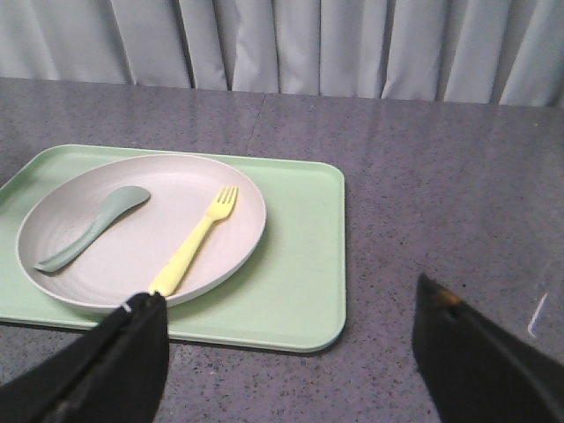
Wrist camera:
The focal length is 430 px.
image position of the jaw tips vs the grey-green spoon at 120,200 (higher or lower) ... lower
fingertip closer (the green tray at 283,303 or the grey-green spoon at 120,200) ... the green tray
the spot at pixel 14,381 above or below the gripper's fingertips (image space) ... below
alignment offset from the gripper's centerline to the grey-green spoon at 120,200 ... left: 17.2 centimetres, down: 8.9 centimetres
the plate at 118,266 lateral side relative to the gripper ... left
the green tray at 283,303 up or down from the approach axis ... down
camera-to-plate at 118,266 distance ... 40.0 centimetres
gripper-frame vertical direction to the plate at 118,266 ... down
